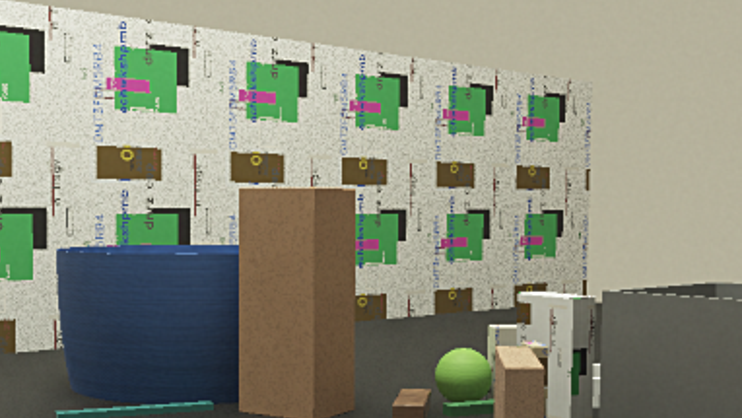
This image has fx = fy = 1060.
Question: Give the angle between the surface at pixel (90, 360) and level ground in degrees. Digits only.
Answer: 82

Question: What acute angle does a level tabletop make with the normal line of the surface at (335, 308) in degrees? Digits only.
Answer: 0

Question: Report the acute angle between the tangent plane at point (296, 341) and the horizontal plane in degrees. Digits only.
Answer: 90

